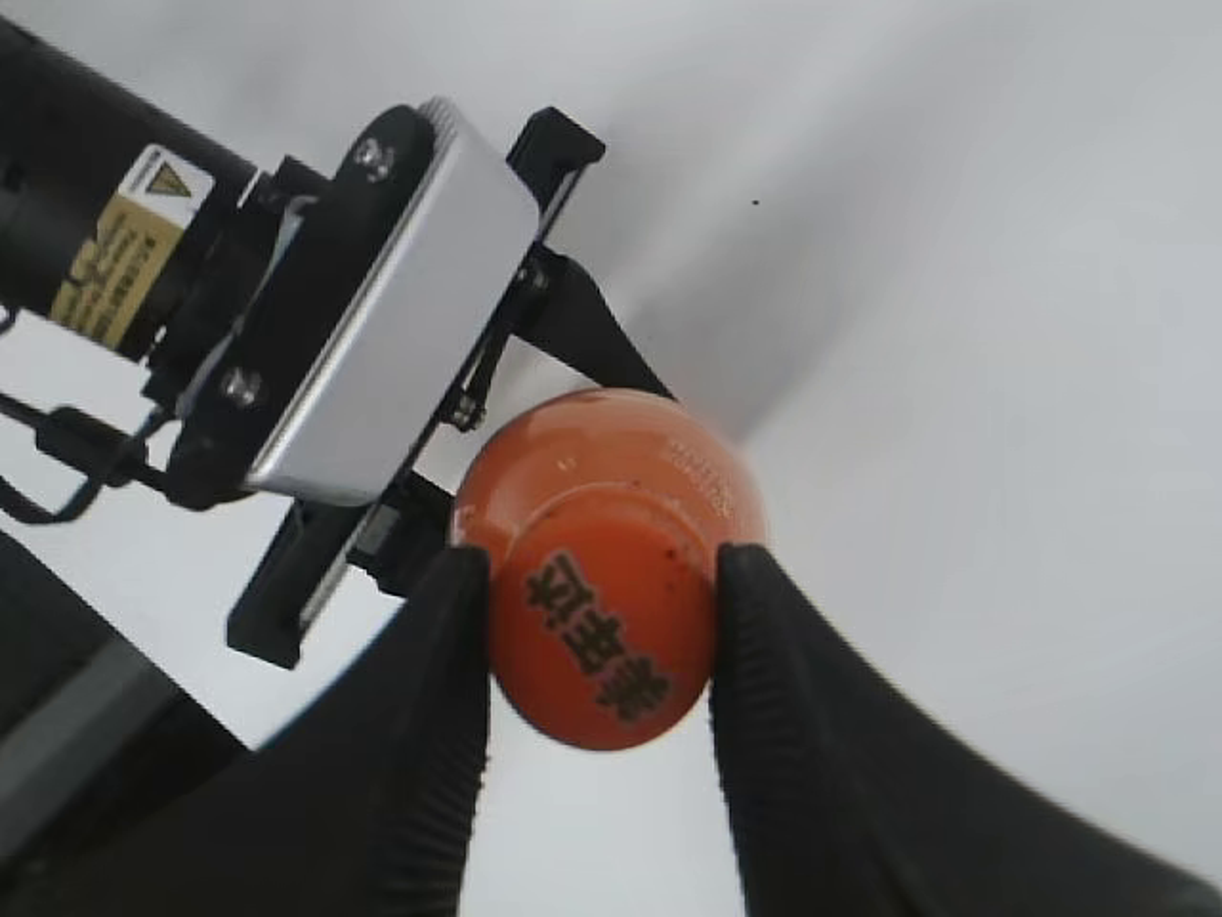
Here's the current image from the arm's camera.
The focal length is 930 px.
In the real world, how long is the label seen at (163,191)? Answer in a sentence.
That's around 1.8 inches.

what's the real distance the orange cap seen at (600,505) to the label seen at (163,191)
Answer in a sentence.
It comes to 5.5 inches.

